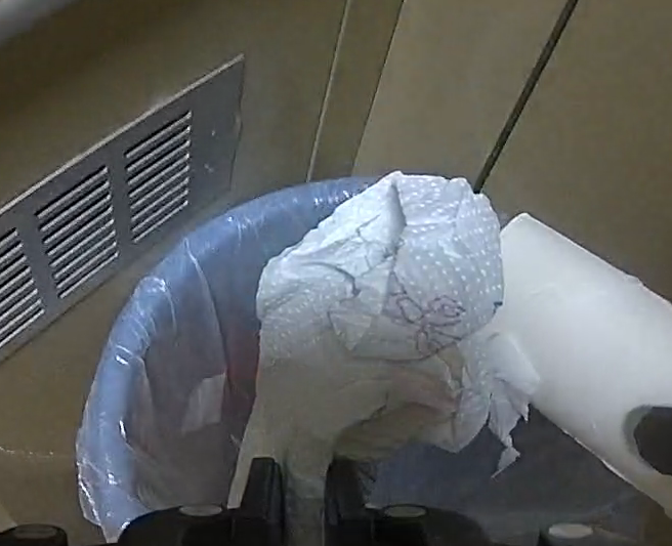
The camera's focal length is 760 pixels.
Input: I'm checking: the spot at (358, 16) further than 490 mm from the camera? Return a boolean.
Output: False
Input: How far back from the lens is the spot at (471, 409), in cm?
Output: 15.7 cm
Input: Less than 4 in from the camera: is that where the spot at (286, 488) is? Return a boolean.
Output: False
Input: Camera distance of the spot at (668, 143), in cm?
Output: 28.2 cm
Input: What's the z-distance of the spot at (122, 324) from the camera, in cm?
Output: 31.1 cm
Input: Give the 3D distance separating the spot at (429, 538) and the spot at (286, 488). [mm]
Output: 47 mm
